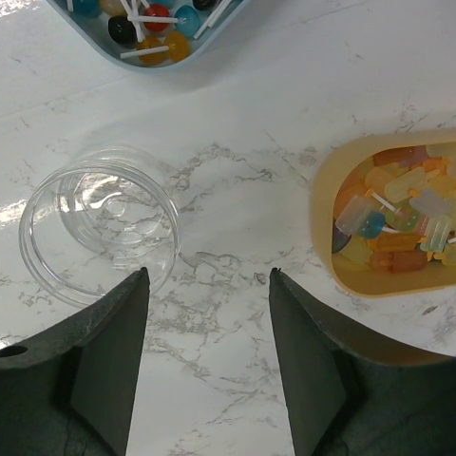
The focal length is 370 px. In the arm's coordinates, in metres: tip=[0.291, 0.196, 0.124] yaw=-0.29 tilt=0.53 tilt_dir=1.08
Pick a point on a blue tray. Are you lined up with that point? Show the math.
Blue tray: at (196, 52)
Spot straight below the gripper: (189, 203)
Offset right in the image ≈ 0.003 m
Offset up in the image ≈ 0.091 m
Image right, in the arm's axes = (cos(yaw), sin(yaw)) = (cos(-0.29), sin(-0.29)) = (0.958, -0.286)
Image up, in the arm's axes = (-sin(yaw), cos(yaw)) = (0.286, 0.958)
Move = offset right · image right + offset up · image up = 0.003 · (0.958, -0.286) + 0.091 · (0.286, 0.958) = (0.029, 0.086) m
New position = tip + move = (0.291, 0.196) + (0.029, 0.086) = (0.320, 0.282) m
Length of the move = √(0.029² + 0.086²) = 0.091 m
Lined up (within 0.02 m)? 0.091 ≥ 0.02, so no
